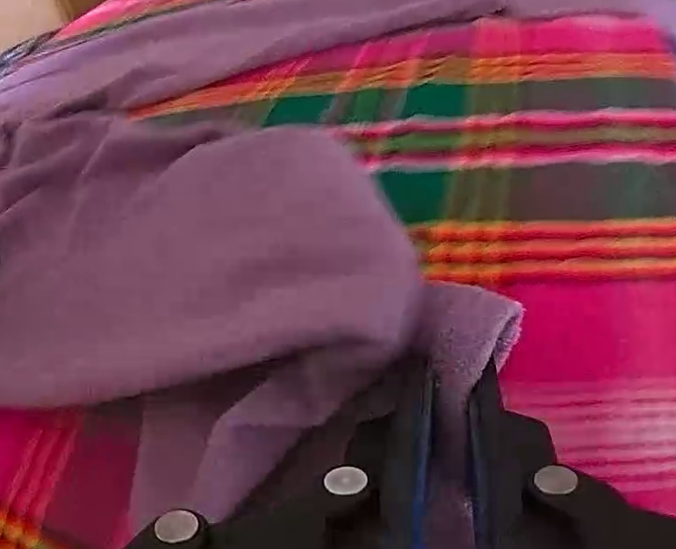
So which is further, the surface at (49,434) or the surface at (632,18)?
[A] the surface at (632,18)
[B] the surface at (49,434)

A

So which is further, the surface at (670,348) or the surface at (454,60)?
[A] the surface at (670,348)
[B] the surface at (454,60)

B

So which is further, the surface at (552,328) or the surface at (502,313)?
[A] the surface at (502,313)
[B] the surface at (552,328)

B

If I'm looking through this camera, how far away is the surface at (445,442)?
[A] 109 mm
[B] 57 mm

A

